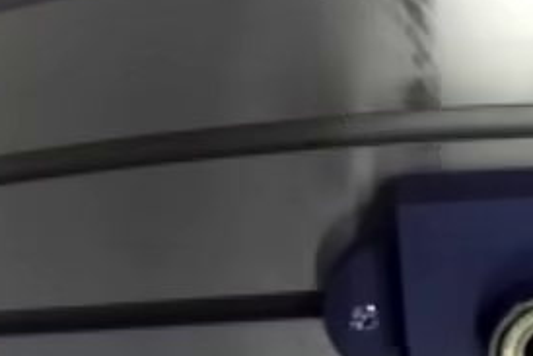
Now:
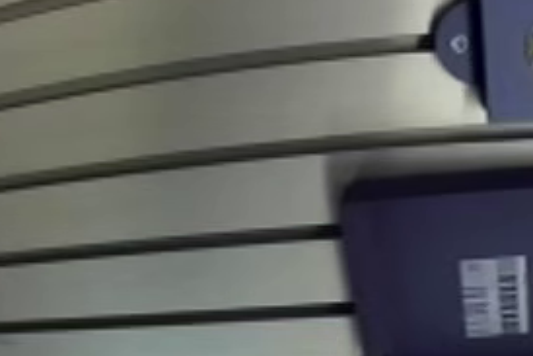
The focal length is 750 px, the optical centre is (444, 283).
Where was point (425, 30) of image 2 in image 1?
[309, 284]
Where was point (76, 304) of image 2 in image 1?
out of view
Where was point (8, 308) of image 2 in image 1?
out of view
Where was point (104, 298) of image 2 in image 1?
out of view
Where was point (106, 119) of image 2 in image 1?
out of view
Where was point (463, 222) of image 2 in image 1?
out of view
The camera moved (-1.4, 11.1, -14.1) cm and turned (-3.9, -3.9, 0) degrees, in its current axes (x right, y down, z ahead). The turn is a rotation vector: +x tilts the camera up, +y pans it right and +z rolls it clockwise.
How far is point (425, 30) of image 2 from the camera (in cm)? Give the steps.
In image 1: (309, 284)
Lens distortion: too large to triangulate
Estimated depth: about 35.3 cm
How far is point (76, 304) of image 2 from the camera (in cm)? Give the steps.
In image 1: out of view, so can't triangulate
Estimated depth: about 43.1 cm
